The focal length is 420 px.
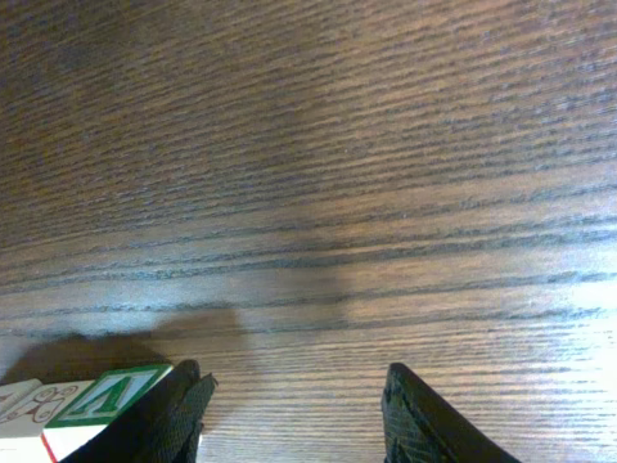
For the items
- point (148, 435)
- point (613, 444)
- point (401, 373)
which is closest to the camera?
point (148, 435)

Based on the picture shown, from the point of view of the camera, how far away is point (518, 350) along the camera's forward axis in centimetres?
10.9

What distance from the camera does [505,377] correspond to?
11.1 cm

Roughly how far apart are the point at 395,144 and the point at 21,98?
4.42 inches

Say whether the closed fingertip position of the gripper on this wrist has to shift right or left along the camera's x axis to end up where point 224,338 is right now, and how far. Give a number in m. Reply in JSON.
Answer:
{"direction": "left", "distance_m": 0.022}

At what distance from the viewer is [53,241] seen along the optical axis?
13.5cm

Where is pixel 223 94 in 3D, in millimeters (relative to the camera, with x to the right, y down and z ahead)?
(-22, -36, 108)

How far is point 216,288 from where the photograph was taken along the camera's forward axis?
0.125 metres

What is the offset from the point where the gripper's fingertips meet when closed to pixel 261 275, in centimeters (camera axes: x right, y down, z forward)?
(-0.9, -2.2, 2.5)

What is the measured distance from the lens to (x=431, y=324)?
11.2cm

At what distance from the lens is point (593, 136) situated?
9.1 cm

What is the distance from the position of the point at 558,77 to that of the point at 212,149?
0.272 feet

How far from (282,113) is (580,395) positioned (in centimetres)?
10.4

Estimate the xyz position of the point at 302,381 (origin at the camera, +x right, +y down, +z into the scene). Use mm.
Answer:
(-2, 46, 127)

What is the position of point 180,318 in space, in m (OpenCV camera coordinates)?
(-0.041, 0.028, 0.131)

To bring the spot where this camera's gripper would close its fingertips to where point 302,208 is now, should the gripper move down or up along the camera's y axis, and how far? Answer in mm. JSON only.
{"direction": "up", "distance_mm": 41}

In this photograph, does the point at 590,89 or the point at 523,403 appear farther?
the point at 523,403

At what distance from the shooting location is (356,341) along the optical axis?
0.119 meters

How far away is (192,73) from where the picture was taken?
108 mm

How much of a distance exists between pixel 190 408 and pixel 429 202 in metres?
0.072

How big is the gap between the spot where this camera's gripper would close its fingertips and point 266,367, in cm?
3.6

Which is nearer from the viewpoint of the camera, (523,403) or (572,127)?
(572,127)

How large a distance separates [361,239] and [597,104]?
0.193 feet

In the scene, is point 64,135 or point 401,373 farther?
point 64,135

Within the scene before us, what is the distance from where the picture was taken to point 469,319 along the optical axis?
4.30 inches

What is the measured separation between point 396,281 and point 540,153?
45 millimetres

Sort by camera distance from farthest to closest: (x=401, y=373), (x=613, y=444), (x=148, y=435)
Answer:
(x=613, y=444) > (x=401, y=373) > (x=148, y=435)
